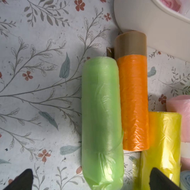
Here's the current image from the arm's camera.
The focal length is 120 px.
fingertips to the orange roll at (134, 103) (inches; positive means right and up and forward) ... 2.2, 0.9, 3.0
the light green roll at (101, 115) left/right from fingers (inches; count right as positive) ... 0.5
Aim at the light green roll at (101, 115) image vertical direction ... up
